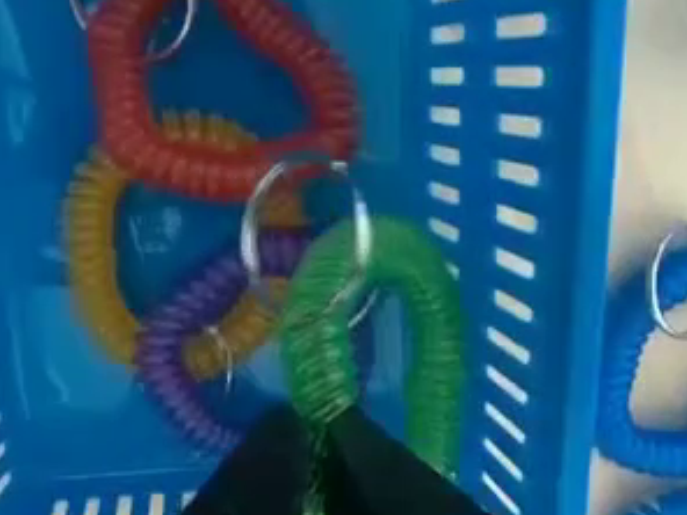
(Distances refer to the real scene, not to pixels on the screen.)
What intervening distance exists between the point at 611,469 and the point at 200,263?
10.9 centimetres

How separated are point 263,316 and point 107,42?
59mm

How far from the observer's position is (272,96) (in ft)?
0.486

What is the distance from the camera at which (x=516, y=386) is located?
124 millimetres

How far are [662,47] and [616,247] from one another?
41 mm

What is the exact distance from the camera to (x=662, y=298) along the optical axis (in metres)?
0.166

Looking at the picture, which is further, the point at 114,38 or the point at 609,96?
the point at 114,38

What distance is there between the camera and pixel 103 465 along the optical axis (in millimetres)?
163

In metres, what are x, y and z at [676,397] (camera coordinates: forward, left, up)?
(0.180, -0.075, -0.032)

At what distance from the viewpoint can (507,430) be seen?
5.06 inches

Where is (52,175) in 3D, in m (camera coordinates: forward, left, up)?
(0.146, 0.058, 0.017)

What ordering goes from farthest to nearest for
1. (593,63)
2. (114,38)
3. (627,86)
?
(627,86)
(114,38)
(593,63)

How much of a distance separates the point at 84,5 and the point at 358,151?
0.059 m

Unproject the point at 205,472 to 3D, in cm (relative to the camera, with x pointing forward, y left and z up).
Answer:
(16.6, 3.1, -4.9)

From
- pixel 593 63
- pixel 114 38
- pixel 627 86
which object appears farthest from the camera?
pixel 627 86

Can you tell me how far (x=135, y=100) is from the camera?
0.447ft

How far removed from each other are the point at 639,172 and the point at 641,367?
0.044 meters

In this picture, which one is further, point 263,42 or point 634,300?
point 634,300

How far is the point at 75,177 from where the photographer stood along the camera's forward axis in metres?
0.143

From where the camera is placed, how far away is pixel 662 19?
15.8cm

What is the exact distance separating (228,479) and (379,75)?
9.7cm

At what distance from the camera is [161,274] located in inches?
6.02

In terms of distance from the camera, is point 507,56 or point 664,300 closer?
point 507,56
